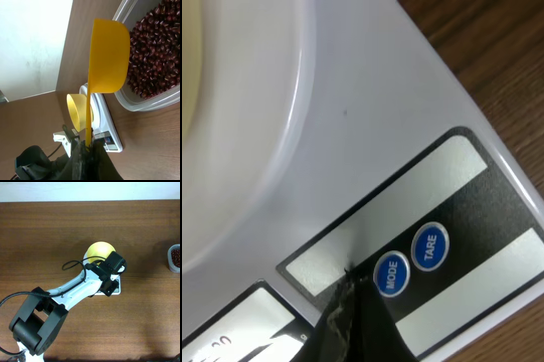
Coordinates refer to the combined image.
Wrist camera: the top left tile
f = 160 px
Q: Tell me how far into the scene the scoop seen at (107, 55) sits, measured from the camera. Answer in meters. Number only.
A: 0.113
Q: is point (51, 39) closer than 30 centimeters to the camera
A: no
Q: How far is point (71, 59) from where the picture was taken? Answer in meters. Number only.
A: 0.696
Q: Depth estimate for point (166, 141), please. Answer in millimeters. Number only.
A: 272
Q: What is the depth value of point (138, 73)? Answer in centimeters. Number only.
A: 22.4
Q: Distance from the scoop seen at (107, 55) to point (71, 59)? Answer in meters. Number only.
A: 0.598
